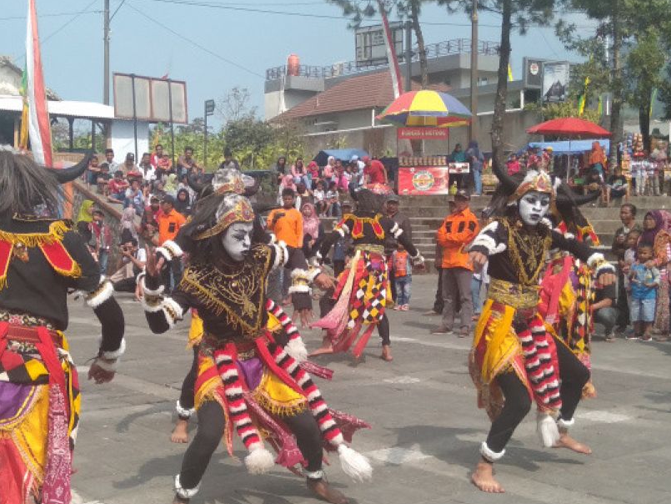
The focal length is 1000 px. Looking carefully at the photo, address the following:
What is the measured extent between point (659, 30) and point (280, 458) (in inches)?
972

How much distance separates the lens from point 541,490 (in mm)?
6064

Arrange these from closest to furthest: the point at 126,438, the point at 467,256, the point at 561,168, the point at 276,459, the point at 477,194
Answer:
the point at 276,459 < the point at 126,438 < the point at 467,256 < the point at 477,194 < the point at 561,168

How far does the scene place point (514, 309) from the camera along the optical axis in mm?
6295

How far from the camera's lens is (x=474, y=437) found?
7.50m

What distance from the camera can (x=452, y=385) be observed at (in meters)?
9.80

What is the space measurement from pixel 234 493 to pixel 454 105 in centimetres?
2125

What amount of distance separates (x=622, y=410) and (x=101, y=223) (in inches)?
592

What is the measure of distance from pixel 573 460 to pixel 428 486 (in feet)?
3.92

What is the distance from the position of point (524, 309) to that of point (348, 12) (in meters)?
29.8

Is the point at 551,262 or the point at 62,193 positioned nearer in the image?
the point at 62,193

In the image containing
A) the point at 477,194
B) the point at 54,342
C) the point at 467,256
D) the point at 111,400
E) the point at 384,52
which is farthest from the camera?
the point at 384,52

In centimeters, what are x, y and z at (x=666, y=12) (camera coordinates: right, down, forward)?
(909, -659, 2703)

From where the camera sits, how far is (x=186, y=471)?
215 inches

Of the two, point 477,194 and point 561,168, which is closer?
point 477,194

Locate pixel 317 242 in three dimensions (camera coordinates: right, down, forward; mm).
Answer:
(-313, -166, 17310)

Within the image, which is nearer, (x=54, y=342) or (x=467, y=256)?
(x=54, y=342)

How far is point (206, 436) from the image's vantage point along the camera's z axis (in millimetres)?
5358

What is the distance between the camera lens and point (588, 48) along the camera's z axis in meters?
28.8

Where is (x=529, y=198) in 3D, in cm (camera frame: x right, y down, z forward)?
(124, -34, 632)

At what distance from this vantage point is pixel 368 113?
51.3 m

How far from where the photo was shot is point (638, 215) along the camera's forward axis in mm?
22488

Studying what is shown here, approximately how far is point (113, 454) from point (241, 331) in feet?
6.67
